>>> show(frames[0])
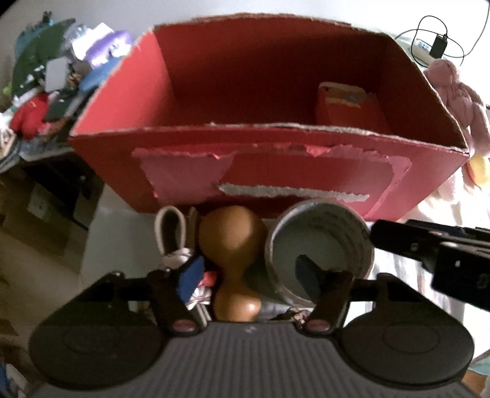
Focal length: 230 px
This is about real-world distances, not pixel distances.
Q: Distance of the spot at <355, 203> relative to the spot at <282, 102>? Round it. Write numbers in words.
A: Nineteen centimetres
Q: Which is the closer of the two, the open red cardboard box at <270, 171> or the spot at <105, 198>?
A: The open red cardboard box at <270, 171>
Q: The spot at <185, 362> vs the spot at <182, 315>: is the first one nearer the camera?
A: Yes
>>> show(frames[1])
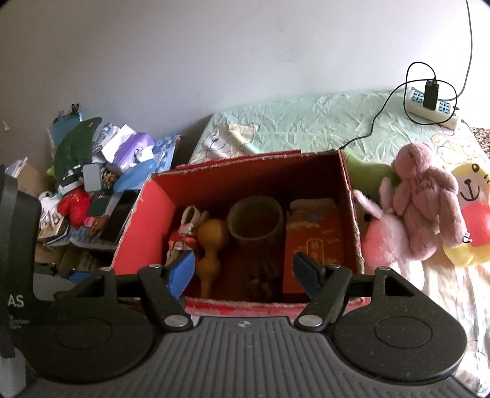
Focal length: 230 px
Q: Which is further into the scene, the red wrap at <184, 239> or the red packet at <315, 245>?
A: The red wrap
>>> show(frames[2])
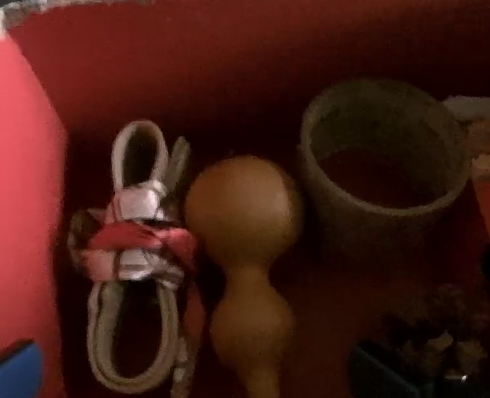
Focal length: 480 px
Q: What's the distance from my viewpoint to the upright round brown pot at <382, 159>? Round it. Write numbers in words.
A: Twenty-eight centimetres
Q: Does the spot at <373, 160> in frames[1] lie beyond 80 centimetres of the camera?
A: No
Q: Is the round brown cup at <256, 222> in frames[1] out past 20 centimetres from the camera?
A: Yes
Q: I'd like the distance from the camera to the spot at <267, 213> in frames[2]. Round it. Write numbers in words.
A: Twenty-one centimetres
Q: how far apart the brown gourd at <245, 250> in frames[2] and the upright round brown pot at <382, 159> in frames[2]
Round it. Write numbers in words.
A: Eleven centimetres
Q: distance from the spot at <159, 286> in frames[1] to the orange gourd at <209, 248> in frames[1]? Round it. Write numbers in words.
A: Twenty-seven centimetres
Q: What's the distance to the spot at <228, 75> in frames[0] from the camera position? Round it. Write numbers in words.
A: Twenty-seven centimetres
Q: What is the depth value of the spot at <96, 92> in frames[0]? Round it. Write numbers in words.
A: Fourteen centimetres
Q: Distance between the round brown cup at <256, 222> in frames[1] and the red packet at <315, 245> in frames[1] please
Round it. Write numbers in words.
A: Twelve centimetres
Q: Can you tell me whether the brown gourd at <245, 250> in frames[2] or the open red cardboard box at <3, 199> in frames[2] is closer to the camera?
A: The open red cardboard box
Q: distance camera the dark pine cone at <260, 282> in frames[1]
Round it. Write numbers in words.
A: Twenty-eight centimetres
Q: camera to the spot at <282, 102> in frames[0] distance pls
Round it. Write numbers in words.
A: Twenty-nine centimetres
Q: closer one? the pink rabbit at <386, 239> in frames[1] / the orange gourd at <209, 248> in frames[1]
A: The pink rabbit
